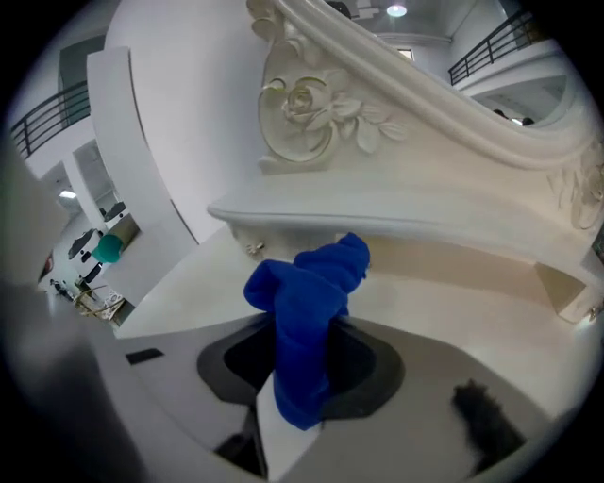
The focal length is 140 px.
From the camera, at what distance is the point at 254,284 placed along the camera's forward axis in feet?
0.327

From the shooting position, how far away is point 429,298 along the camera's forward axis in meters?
0.117

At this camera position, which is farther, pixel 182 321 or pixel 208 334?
pixel 182 321

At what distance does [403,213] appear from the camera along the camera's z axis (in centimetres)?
8.3

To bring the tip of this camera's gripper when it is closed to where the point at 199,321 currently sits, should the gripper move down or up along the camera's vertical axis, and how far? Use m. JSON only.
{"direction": "down", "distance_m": 0.044}

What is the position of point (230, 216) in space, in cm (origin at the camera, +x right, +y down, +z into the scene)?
(-7.4, -2.7, 13.3)

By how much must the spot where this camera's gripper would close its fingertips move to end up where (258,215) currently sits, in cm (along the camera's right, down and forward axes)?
(-3.2, -7.7, 1.1)

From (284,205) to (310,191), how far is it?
3.7 cm

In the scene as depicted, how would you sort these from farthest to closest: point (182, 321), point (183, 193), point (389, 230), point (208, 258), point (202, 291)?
point (183, 193)
point (208, 258)
point (202, 291)
point (182, 321)
point (389, 230)

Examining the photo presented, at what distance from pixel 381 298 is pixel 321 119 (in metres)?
0.220

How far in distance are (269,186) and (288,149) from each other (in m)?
0.068

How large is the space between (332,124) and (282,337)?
22.7 cm

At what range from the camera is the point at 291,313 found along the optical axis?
0.083 meters

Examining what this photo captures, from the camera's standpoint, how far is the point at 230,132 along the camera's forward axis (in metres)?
0.254

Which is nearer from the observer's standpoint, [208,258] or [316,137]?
[316,137]

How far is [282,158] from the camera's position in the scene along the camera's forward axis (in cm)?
20.8

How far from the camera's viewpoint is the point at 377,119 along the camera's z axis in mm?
125

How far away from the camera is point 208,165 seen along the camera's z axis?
1.160 ft

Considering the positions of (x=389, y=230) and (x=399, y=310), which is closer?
(x=389, y=230)

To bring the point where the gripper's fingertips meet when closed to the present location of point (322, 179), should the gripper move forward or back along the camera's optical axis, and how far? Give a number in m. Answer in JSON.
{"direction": "forward", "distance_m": 0.073}

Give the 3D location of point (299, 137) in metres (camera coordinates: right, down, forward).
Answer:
(-0.006, -0.150, 0.174)

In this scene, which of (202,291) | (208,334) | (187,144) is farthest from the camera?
(187,144)

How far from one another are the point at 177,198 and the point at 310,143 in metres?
0.844

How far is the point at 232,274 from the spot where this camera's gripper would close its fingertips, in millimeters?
134

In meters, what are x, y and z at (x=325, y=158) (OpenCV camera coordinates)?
(0.030, -0.120, 0.183)

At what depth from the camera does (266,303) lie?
100mm

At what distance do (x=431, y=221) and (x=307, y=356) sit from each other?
4.60 inches
